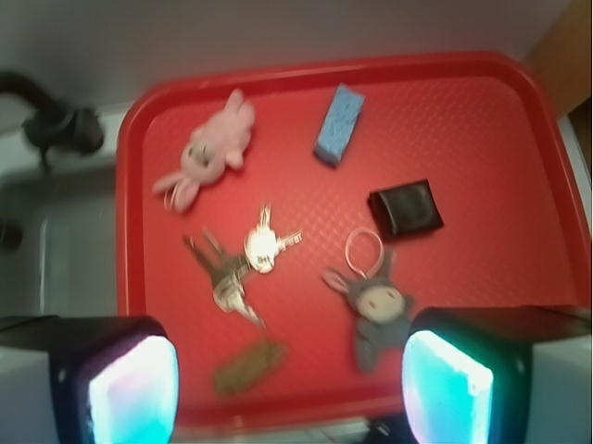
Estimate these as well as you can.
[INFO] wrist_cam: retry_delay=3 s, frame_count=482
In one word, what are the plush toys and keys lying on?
Tray
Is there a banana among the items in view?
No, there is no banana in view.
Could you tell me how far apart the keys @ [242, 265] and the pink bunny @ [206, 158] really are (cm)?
9.2
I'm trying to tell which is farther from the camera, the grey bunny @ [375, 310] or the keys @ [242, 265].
keys
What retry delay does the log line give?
3 s
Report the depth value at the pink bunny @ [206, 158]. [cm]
24.8
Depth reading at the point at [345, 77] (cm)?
28.4
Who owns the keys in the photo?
I can't tell from the photo who owns the keys.
